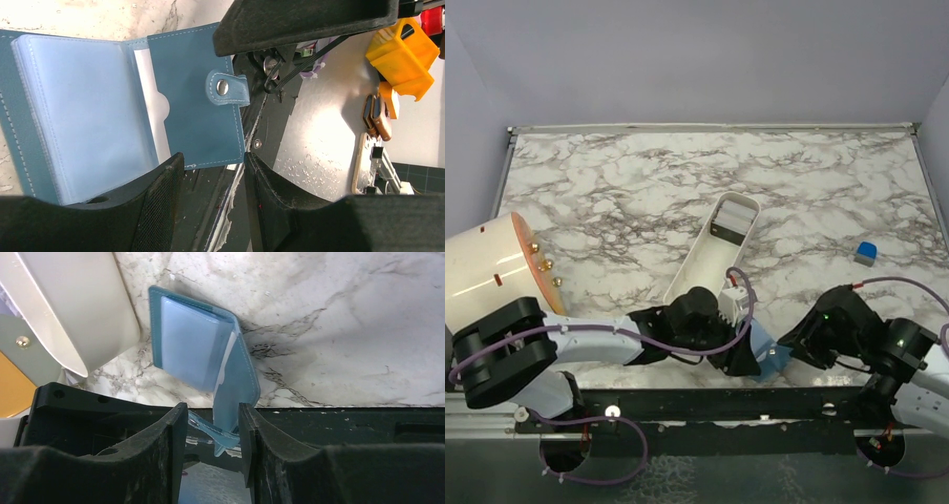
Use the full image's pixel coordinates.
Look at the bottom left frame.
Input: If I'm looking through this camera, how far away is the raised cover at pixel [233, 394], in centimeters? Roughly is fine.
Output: About 18 cm from the camera.
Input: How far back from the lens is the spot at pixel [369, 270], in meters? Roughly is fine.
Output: Roughly 0.12 m from the viewpoint.
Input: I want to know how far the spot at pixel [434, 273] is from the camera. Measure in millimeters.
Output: Depth: 108 mm.
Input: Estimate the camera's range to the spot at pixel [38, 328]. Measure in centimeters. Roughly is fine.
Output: Roughly 27 cm from the viewpoint.
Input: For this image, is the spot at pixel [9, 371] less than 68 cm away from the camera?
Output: yep
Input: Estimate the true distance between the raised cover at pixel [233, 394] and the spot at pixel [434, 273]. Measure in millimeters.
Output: Around 134 mm.
